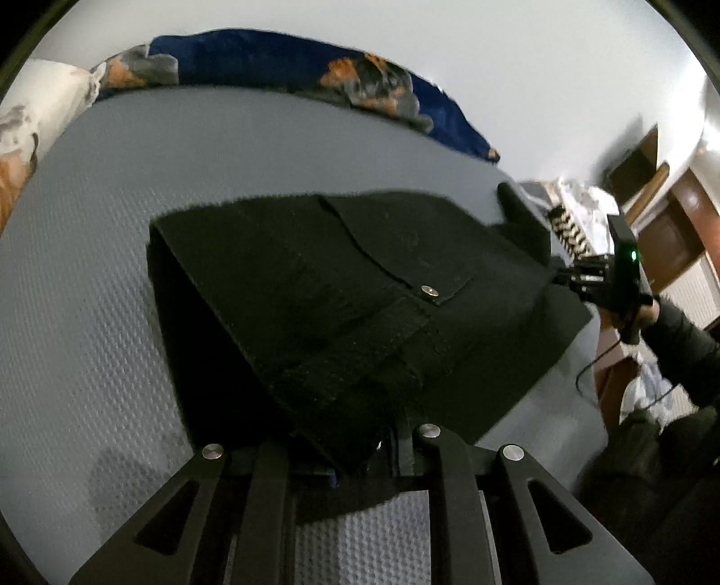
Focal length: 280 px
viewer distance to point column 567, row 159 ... 90.6cm
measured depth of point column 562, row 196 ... 99.4cm
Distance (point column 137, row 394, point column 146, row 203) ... 16.0cm
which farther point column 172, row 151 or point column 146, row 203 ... Point column 172, row 151
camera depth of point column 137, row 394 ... 11.6cm
